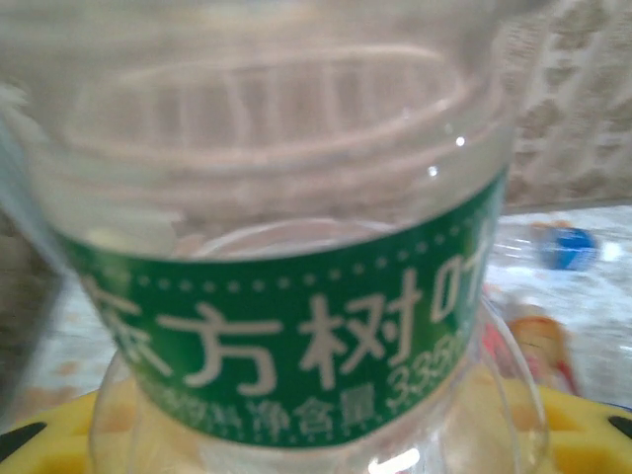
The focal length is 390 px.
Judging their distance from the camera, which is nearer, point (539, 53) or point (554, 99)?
point (539, 53)

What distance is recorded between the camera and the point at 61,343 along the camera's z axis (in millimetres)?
521

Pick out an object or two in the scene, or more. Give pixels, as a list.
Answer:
- green-labelled bottle (296,336)

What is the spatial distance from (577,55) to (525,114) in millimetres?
91

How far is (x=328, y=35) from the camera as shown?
0.790 ft

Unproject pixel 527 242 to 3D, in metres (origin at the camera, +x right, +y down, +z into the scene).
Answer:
(0.338, 0.008, 0.620)

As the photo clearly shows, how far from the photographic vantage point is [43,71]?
21.0 cm

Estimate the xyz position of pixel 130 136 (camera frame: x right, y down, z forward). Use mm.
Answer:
(-107, -57, 217)

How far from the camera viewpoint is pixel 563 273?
57.6cm

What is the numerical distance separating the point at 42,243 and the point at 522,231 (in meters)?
0.788

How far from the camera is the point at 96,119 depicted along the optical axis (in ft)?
0.707

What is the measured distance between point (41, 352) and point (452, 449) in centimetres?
60.1

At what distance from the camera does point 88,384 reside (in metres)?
0.480

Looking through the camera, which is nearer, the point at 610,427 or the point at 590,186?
the point at 610,427

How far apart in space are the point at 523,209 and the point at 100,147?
2.245 feet

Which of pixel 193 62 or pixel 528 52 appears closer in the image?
pixel 193 62

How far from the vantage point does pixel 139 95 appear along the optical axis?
21.1cm

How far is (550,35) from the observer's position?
19.23 inches
